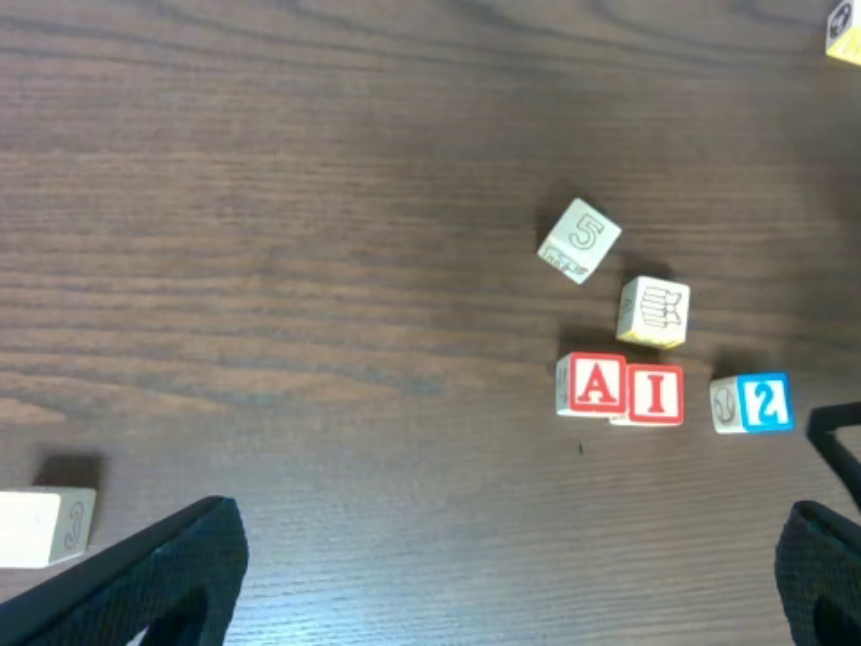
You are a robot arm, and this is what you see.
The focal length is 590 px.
Input: How far apart are the fingertips and the block at (33, 521)?
Output: That's about 25.3 centimeters.
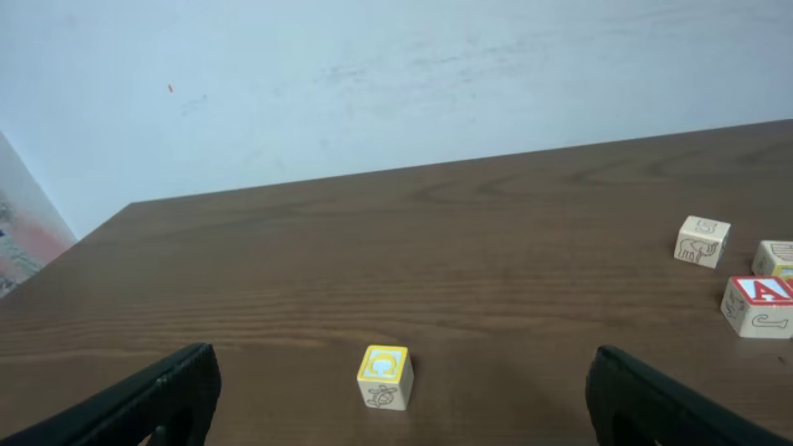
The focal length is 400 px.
Input: How far apart are the fingertips and the block at (387, 369)?
Output: That's about 18.2 centimeters.
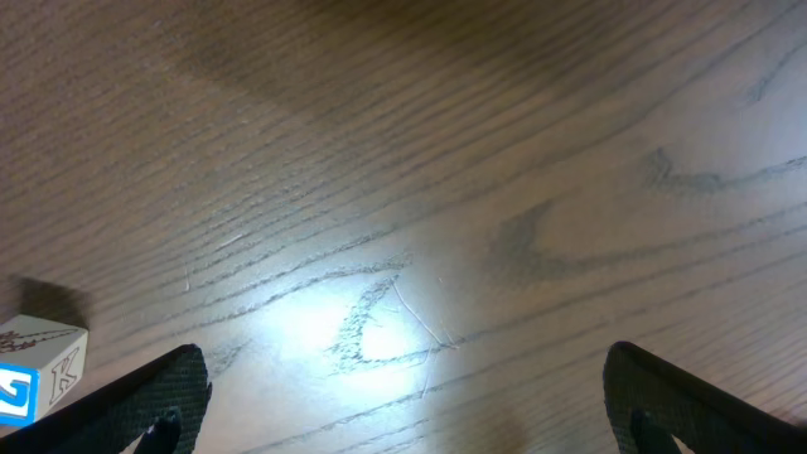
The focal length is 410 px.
Input: How far apart are the fingertips and the block at (43, 344)?
Output: That's about 16.8 centimeters.
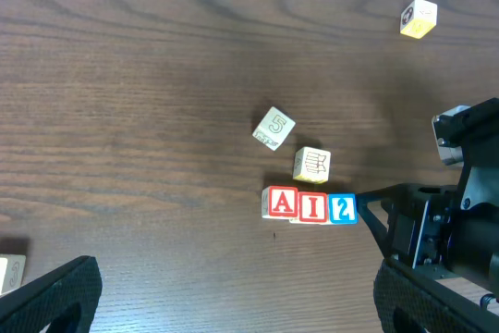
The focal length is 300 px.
Input: How far apart are the fingertips and the blue block at (342, 200)?
Output: That's about 23.2 centimeters.
